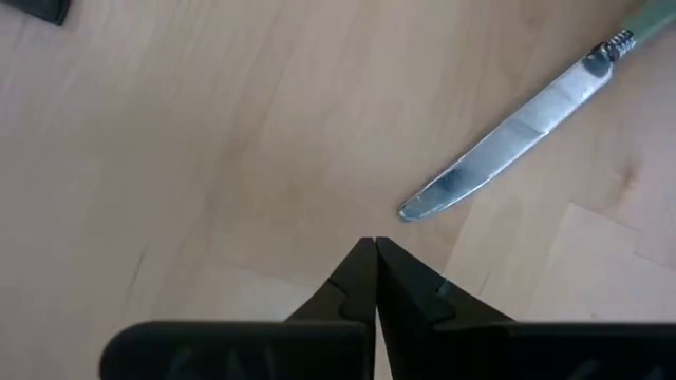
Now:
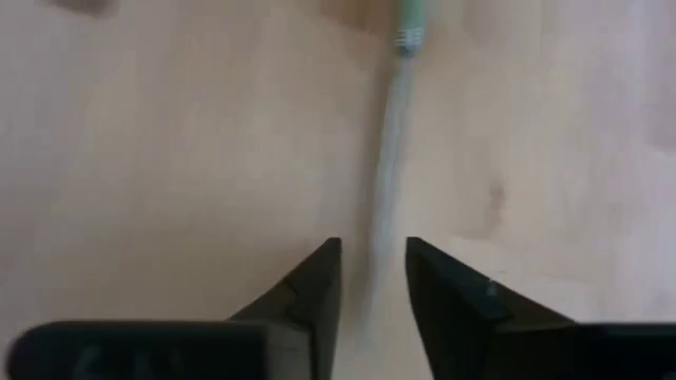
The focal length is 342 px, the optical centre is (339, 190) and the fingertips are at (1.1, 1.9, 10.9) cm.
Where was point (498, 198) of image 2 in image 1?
[627, 179]
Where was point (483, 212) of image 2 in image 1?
[606, 189]
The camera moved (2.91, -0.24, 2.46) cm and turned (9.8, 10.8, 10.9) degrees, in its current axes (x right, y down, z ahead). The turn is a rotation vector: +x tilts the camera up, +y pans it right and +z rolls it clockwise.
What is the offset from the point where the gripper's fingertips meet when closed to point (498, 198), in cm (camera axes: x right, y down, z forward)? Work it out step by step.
Same point in image 1: (627, 179)
Lens distortion: small, but there's too little parallax to triangulate reliably
Depth ≈ 15.9 cm
Right of the camera = (x - centre x) · depth / focal length = (498 - 339) · 15.9 / 342 = 7.4 cm
Down from the camera = (y - centre y) · depth / focal length = (198 - 190) · 15.9 / 342 = 0.4 cm
From the fingertips = (right, down, depth) - fingertips = (7.4, 0.4, 15.9) - (1.1, 1.9, 10.9) = (6.3, -1.5, 5.0) cm
Would closing now pinch that exact spot? no
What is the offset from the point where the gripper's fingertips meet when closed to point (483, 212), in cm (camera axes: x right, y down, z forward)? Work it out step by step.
Same point in image 1: (606, 189)
Lens distortion: small, but there's too little parallax to triangulate reliably
Depth ≈ 15.5 cm
Right of the camera = (x - centre x) · depth / focal length = (483 - 339) · 15.5 / 342 = 6.5 cm
Down from the camera = (y - centre y) · depth / focal length = (212 - 190) · 15.5 / 342 = 1.0 cm
From the fingertips = (right, down, depth) - fingertips = (6.5, 1.0, 15.5) - (1.1, 1.9, 10.9) = (5.4, -0.9, 4.6) cm
Would closing now pinch that exact spot? no
